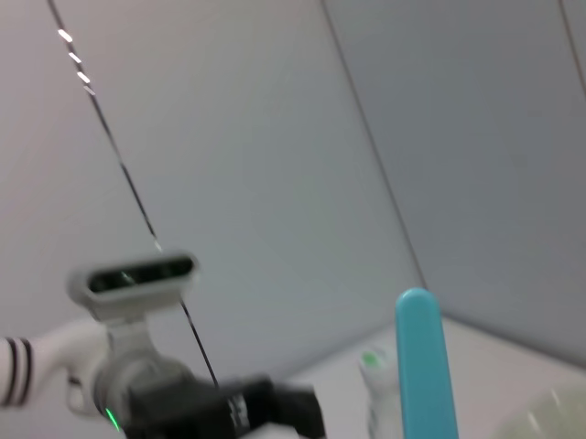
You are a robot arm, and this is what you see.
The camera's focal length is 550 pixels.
From the viewpoint of this photo, the point at column 422, row 265 is 87.9 cm away.
The distance between the lens and the point at column 267, row 51 is 81.5 cm.
Taking depth into account, the point at column 422, row 265 and the point at column 457, row 285 are 8.4 cm apart.
The direct distance between the point at column 267, row 51 and the point at column 190, row 297 works out to 38.0 cm.
The point at column 371, row 187 is at a depth of 88.0 cm.
